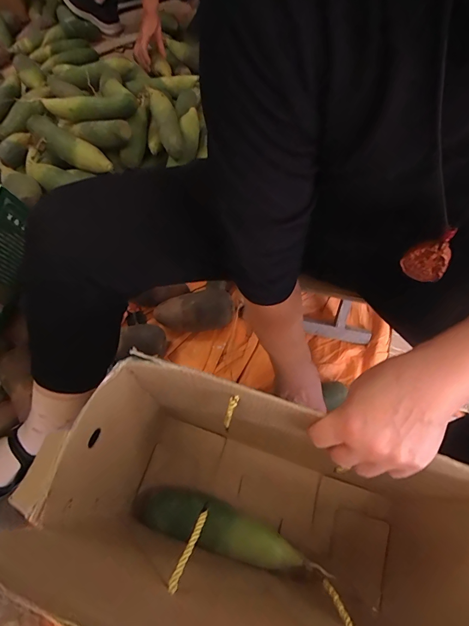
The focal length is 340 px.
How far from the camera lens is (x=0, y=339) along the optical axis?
64.9cm

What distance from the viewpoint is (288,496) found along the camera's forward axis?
488 mm

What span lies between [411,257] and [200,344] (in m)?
0.480

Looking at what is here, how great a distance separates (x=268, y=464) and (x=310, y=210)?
1.255 feet

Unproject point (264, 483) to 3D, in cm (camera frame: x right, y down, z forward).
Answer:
(4.4, 25.0, 49.4)

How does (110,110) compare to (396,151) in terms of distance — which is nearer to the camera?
(396,151)

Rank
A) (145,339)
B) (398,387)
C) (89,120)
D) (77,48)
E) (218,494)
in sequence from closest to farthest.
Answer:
(398,387)
(218,494)
(145,339)
(89,120)
(77,48)

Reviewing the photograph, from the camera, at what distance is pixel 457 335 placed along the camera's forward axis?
265 mm

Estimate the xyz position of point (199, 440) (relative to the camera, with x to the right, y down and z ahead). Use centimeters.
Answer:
(-5.3, 19.5, 51.5)

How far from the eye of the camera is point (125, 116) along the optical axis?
756mm

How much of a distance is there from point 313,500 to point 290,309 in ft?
0.956

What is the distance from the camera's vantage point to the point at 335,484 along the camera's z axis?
49.3 centimetres

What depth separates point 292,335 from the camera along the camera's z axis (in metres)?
0.432

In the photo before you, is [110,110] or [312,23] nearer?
[312,23]

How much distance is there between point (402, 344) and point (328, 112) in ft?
1.936

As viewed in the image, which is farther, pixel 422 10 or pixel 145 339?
pixel 145 339

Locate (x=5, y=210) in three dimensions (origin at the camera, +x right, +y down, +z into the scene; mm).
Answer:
(-405, -181, 595)

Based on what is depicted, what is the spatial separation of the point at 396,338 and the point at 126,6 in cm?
160.5

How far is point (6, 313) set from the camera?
645 millimetres

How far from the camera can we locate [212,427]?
1.688 ft

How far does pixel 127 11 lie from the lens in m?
1.320

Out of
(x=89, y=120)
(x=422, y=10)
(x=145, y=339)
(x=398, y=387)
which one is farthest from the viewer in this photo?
(x=89, y=120)

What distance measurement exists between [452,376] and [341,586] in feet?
1.160
